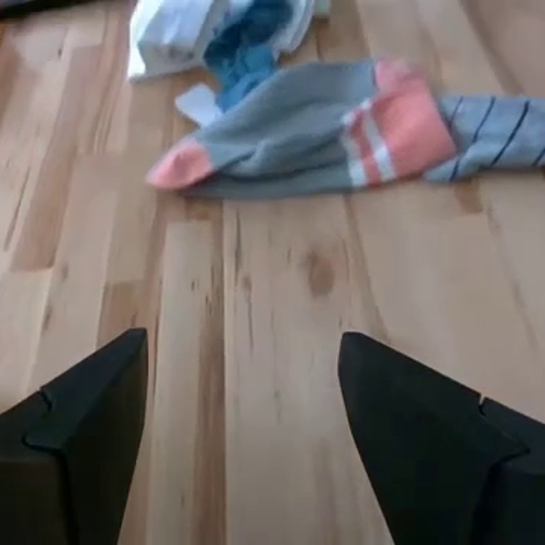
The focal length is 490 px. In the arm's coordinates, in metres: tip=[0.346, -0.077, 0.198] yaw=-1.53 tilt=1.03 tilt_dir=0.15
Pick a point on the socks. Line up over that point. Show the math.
Socks: pixel (303, 138)
Going straight down, the gripper lands at: (284, 537)
Gap right in the picture ≈ 0.043 m
Gap up in the picture ≈ 0.264 m
Picture right, in the arm's axes = (cos(yaw), sin(yaw)) = (cos(-1.53), sin(-1.53)) = (0.041, -0.999)
Picture up, in the arm's axes = (-sin(yaw), cos(yaw)) = (0.999, 0.041)
Move = gap right · picture right + gap up · picture up = 0.043 · (0.041, -0.999) + 0.264 · (0.999, 0.041) = (0.265, -0.032) m
New position = tip + move = (0.346, -0.077) + (0.265, -0.032) = (0.611, -0.109) m
Distance to move = √(0.265² + (-0.032)²) = 0.267 m
Lined up to begin with (within 0.02 m)? 0.267 ≥ 0.02, so no
